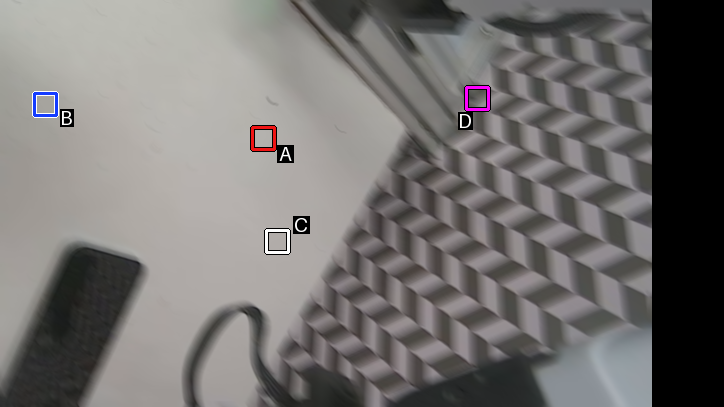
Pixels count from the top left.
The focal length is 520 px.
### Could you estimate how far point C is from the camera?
Around 48.9 cm

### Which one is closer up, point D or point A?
Point A

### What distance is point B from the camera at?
Around 30.1 cm

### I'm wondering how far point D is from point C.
Around 28.9 cm

